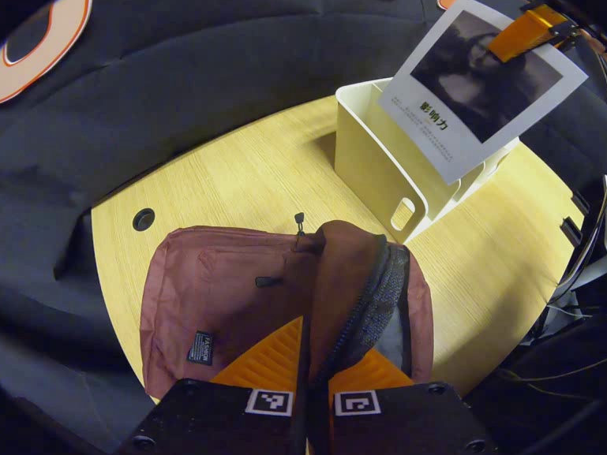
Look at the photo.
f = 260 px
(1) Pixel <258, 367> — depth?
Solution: 0.089 m
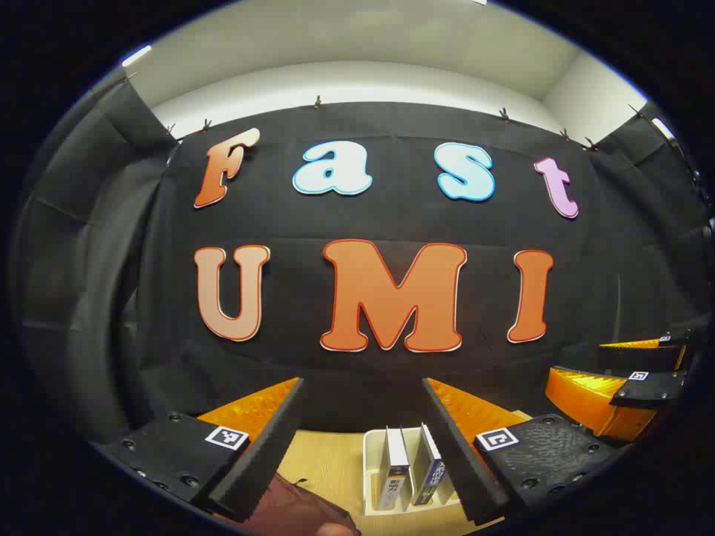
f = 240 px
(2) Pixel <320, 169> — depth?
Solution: 0.538 m
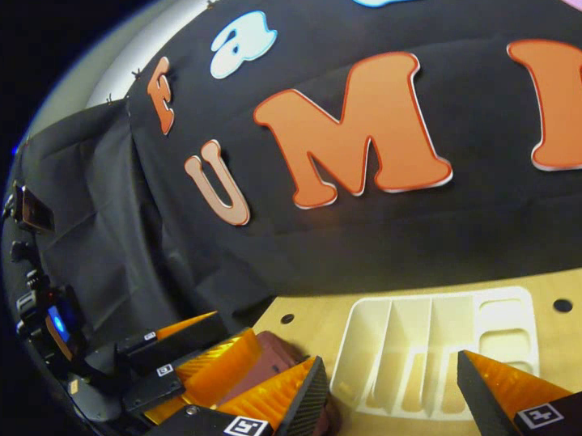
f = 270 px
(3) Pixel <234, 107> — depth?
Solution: 0.559 m
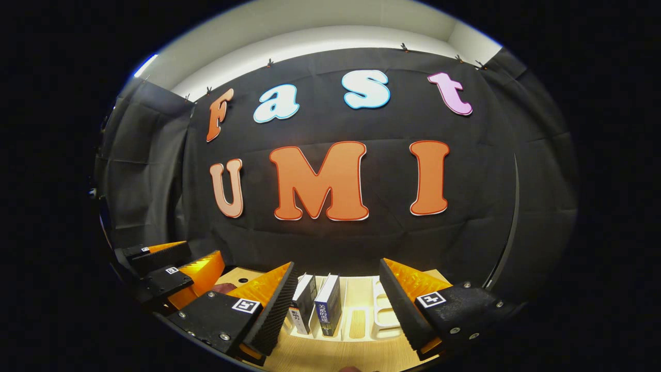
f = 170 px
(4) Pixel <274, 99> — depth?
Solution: 0.573 m
